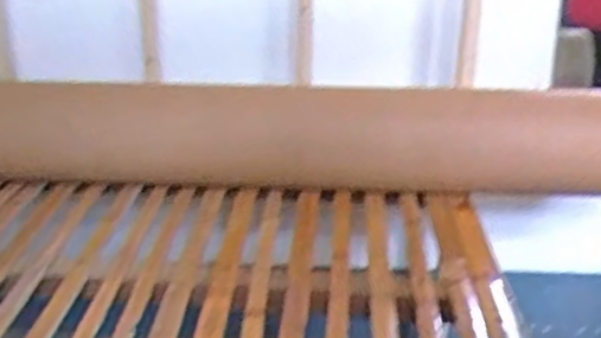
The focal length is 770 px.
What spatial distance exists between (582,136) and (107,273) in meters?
0.770

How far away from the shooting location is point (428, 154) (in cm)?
123.0

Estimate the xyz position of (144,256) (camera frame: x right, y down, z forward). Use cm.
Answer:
(-28.2, 15.8, 136.4)

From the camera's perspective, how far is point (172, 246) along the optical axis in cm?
137.0

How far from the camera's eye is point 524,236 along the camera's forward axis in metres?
1.714

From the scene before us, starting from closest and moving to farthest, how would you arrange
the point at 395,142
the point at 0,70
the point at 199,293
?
the point at 199,293 < the point at 395,142 < the point at 0,70

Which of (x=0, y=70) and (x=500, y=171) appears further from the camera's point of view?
(x=0, y=70)

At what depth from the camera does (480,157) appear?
1.230m

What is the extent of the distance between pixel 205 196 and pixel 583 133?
0.634 metres

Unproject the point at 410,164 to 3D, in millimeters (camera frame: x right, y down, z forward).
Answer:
(174, -7, 1240)

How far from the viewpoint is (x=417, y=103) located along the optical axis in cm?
126.1

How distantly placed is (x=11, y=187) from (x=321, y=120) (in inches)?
22.20

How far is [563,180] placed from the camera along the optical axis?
49.75 inches

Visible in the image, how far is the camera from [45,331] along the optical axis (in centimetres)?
91.9

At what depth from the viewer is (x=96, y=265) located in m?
1.093

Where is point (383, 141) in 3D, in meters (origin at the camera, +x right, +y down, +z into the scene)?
(0.131, -0.043, 1.234)

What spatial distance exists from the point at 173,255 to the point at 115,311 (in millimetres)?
395

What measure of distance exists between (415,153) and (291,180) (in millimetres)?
214

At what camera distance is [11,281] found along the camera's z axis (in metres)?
1.005

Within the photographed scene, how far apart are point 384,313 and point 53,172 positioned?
0.659 metres

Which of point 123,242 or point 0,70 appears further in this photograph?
point 0,70

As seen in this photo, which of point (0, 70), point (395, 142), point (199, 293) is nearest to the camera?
point (199, 293)
